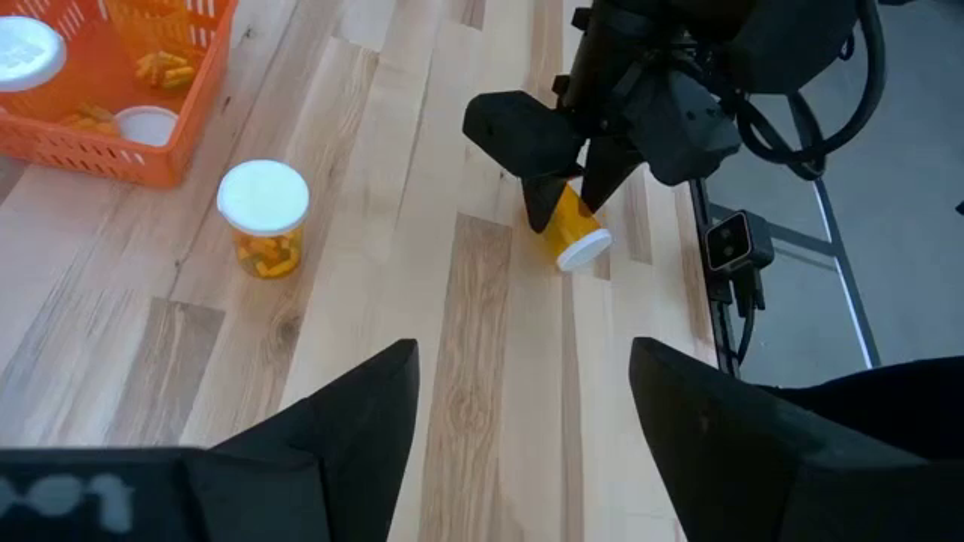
Is the horizontal gap from the basket @ (41, 142) to the right edge bigger than half the image width?
Yes.
If a plan requires the round white cap @ (262, 193) to be left of the gripper in the camera view, is that requirement met?
Yes.
